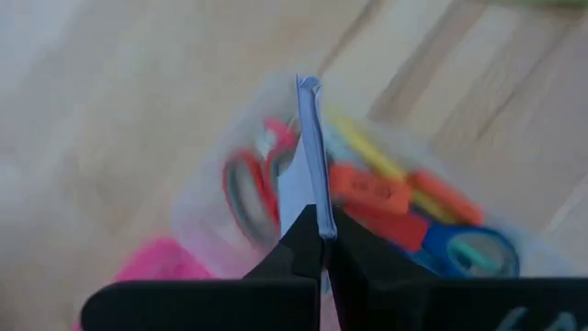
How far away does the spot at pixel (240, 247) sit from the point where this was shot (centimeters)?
21.5 cm
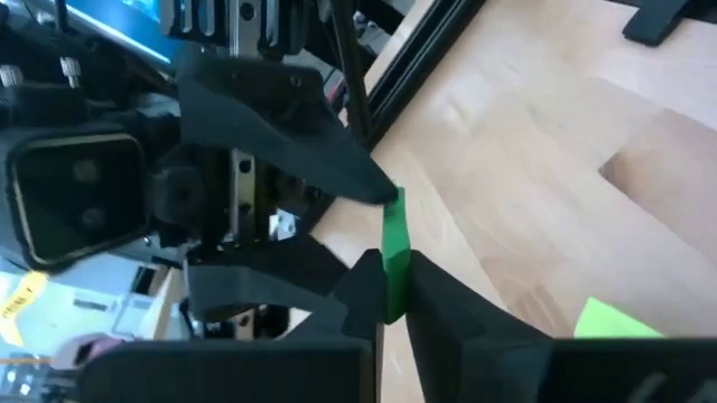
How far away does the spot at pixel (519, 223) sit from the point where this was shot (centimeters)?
24.7 cm
